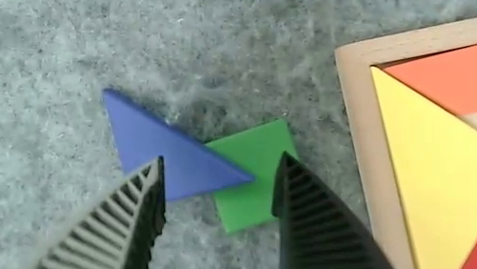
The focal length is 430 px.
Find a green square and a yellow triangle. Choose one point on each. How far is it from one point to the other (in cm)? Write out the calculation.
Green square: pixel (254, 149), depth ≈ 16.5 cm
Yellow triangle: pixel (453, 173), depth ≈ 16.6 cm
Offset in the image plane ≈ 7.7 cm
Depth offset = 16.6 - 16.5 = 0.1 cm
Straight-line distance = √(offset in the image plane² + depth offset²) = √(7.7² + 0.1²) = 7.7 cm
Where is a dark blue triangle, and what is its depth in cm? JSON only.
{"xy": [195, 170], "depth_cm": 15.6}
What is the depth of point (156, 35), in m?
0.178
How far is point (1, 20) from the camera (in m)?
0.179
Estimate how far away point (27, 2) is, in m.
0.179
